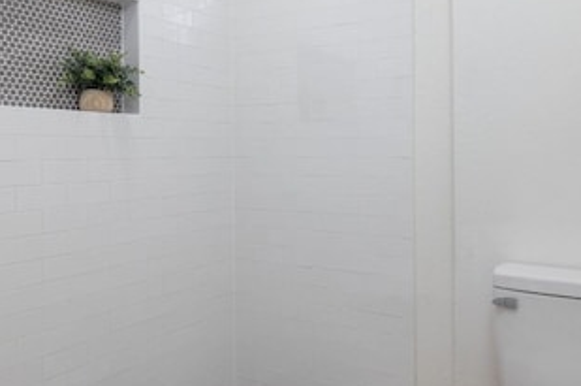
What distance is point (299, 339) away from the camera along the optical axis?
236cm

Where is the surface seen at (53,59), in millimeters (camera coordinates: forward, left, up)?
(1980, 779, 456)

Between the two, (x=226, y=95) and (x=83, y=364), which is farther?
(x=226, y=95)

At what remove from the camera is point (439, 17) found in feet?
6.26

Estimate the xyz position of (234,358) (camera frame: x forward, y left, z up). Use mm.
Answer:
(2584, 234, -745)

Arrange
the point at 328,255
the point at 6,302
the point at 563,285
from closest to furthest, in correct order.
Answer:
the point at 563,285 < the point at 6,302 < the point at 328,255

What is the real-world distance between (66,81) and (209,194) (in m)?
0.73

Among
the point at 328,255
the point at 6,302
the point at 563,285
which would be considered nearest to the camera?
the point at 563,285

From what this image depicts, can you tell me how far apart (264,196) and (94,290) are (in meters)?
0.75

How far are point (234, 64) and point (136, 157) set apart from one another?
653mm

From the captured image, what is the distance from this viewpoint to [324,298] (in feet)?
7.47

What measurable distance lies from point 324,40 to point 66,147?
40.1 inches

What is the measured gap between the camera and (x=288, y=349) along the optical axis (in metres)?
2.40

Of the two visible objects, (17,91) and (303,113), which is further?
(303,113)

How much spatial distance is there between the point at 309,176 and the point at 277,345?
76 centimetres

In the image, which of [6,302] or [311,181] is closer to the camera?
[6,302]

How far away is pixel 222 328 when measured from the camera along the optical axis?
8.29ft

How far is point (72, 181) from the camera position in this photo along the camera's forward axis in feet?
6.42

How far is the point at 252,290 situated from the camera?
2.51 m

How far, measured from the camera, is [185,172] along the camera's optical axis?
7.69 ft

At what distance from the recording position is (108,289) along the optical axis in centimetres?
208

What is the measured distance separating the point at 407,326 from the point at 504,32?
1.14 metres

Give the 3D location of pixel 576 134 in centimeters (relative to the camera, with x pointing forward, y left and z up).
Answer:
(158, -91, 18)
